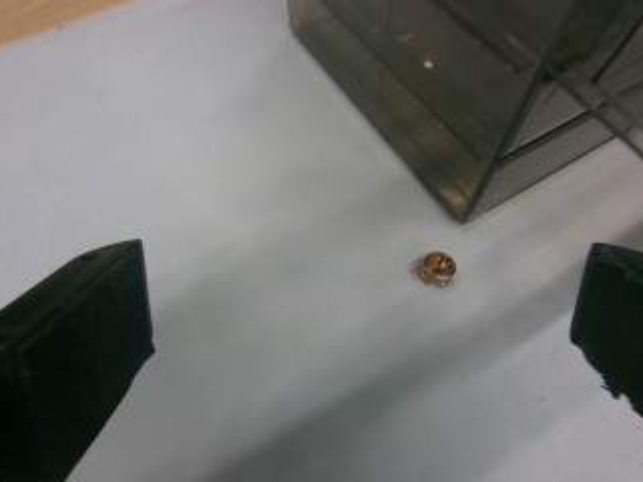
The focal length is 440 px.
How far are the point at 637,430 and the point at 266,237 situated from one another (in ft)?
0.448

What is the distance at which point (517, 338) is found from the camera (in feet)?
0.483

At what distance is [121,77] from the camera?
207 millimetres

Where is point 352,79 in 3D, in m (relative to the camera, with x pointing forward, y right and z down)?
(0.185, 0.013, -0.069)

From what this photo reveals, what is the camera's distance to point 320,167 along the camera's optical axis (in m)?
0.181

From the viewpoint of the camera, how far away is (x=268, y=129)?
0.625 ft

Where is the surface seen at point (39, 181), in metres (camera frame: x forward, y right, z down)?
(0.179, -0.117, -0.025)

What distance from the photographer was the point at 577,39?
0.313 ft

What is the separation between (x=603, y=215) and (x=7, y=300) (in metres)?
0.225

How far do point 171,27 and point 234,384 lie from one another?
0.600ft

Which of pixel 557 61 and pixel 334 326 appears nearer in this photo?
pixel 557 61

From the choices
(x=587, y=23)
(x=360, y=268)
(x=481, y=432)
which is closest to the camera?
(x=587, y=23)

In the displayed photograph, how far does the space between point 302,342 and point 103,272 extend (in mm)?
84

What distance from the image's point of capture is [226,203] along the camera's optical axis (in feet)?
0.568

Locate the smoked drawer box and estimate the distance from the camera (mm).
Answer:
(457, 111), 135 mm

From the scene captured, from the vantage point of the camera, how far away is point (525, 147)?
0.449 ft

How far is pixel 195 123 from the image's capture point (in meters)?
0.193

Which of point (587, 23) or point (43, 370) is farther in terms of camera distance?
point (587, 23)
